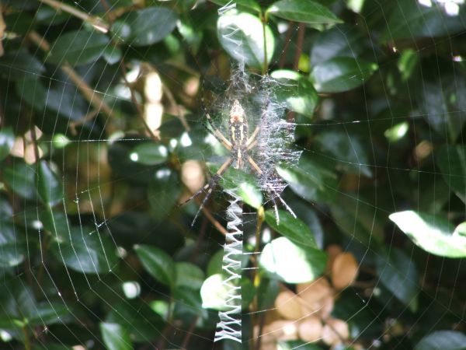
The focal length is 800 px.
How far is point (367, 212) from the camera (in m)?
0.33
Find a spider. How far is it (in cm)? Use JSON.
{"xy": [236, 155], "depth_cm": 35.4}
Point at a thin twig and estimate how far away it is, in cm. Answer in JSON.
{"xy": [76, 78], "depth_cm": 33.6}
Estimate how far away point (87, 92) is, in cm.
34.0
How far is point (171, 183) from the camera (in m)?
0.34
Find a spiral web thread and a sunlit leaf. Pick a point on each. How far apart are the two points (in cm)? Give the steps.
Spiral web thread: at (233, 274), depth ≈ 31.7 cm
Sunlit leaf: at (292, 261), depth ≈ 30.5 cm
Gap in the image plane ≈ 2.3 cm
Depth gap = 31.7 − 30.5 = 1.2 cm
Straight-line distance = √(gap in the image plane² + depth gap²) = √(2.3² + 1.2²) = 2.6 cm
